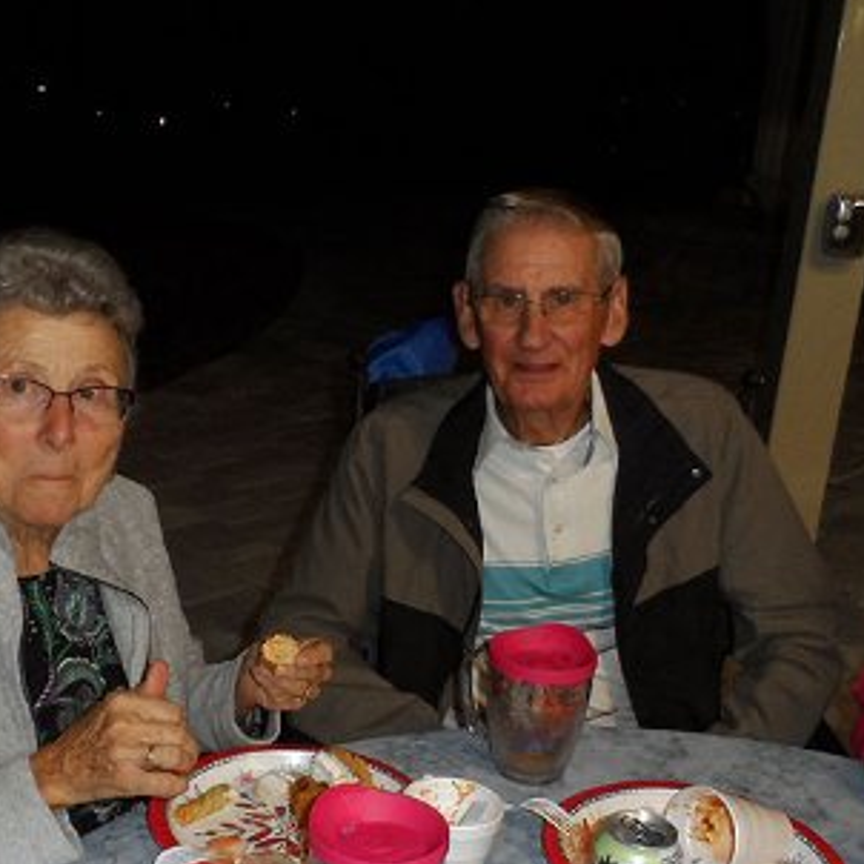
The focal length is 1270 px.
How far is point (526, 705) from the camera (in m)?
1.20
